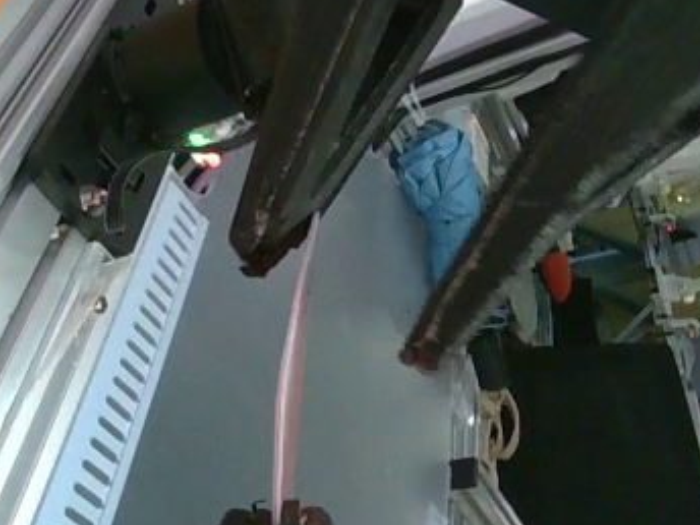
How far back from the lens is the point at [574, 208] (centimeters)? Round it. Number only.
10
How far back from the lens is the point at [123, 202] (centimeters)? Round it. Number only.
38
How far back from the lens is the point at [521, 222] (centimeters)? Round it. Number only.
10
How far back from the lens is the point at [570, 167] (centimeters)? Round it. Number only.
10
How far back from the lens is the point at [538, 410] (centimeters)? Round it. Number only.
148
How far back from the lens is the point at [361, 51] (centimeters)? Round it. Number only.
11
